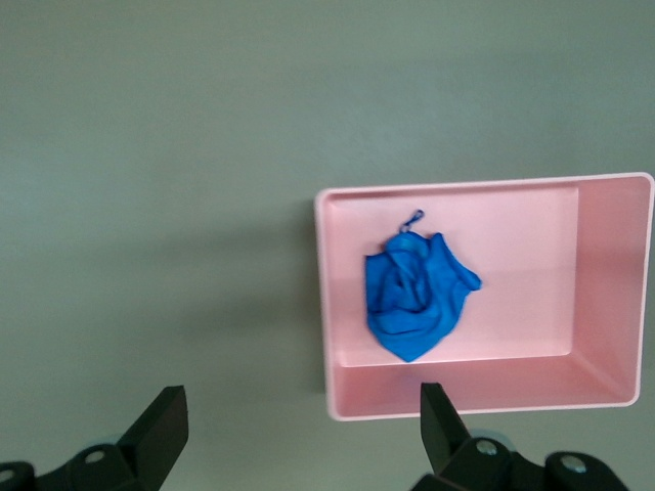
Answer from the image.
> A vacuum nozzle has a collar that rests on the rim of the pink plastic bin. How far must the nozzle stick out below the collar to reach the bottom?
Around 9.2 cm.
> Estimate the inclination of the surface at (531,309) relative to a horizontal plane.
Around 1°.
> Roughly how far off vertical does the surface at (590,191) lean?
Around 4°.
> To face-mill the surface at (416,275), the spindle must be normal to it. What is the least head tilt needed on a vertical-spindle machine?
Around 9°.
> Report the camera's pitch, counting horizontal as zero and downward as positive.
Around 80°.
